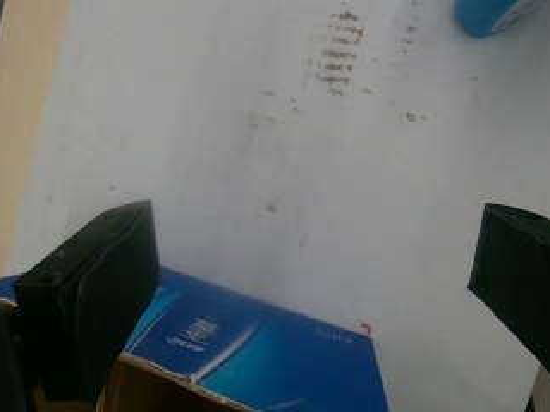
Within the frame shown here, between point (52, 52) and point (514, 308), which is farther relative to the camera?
point (52, 52)

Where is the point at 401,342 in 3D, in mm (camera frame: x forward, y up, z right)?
(320, -118, 109)

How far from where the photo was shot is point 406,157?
1.038ft

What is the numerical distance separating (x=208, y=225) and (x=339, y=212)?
0.119 m

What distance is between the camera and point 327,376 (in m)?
0.229

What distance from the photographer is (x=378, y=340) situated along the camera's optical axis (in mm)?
322

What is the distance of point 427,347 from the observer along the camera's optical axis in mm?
317

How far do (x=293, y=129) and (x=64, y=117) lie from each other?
0.225m

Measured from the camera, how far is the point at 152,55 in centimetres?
34.8

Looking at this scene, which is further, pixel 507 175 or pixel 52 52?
pixel 52 52

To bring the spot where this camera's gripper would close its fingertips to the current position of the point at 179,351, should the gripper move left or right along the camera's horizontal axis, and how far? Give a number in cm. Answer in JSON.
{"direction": "left", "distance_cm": 6.4}

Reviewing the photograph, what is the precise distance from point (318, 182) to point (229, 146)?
0.286 ft

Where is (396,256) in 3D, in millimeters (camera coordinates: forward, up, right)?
(319, -44, 104)

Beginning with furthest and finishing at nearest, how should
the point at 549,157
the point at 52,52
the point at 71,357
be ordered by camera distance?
1. the point at 52,52
2. the point at 549,157
3. the point at 71,357

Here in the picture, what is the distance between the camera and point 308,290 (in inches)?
13.00

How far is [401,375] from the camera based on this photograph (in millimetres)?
320

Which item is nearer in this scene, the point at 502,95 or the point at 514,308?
the point at 514,308

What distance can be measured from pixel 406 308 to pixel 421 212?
0.084 m

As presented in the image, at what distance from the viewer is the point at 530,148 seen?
30.3 centimetres

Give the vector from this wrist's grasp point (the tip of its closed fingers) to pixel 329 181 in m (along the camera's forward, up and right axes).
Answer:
(0.214, 0.028, 0.036)

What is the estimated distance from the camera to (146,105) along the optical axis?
34.9cm

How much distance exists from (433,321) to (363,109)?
0.192 m

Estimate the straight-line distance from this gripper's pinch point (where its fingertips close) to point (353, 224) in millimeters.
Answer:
219

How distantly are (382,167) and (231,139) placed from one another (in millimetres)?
136

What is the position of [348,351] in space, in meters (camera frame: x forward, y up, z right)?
(0.279, -0.109, 0.055)

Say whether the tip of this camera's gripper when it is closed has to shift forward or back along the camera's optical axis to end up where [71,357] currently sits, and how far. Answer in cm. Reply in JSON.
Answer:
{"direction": "back", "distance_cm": 5.1}

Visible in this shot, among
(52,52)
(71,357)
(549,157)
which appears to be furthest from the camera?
(52,52)
